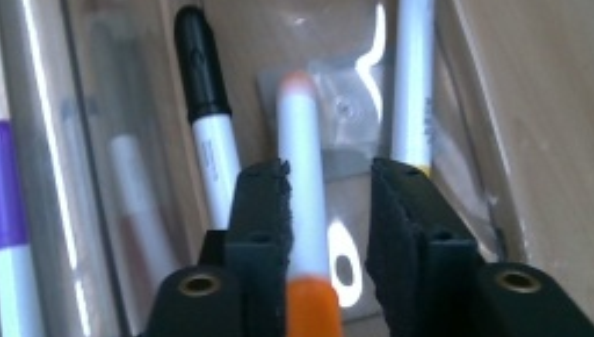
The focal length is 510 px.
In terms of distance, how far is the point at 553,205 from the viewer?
0.707ft

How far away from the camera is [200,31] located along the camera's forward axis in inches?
7.52

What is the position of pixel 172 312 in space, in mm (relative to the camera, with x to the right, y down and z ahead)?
(-16, 18, 63)

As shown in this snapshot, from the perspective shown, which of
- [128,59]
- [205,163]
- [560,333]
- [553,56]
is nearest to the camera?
[560,333]

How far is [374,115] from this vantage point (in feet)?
0.70

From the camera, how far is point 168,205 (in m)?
0.20

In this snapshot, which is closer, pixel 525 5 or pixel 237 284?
pixel 237 284

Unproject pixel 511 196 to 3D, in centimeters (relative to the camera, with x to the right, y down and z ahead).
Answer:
(9.0, 1.2, 21.4)

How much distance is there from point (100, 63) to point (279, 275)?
15.9cm

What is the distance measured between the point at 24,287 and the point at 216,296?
137mm

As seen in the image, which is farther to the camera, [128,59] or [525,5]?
[525,5]

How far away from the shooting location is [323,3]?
0.22m

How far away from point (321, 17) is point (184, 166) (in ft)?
0.28

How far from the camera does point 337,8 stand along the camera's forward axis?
22.0 centimetres

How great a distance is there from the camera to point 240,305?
0.213 ft

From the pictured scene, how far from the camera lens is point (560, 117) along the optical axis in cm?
22.3

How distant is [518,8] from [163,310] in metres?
0.22

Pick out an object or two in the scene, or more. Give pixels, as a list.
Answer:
- clear plastic box [42,119]
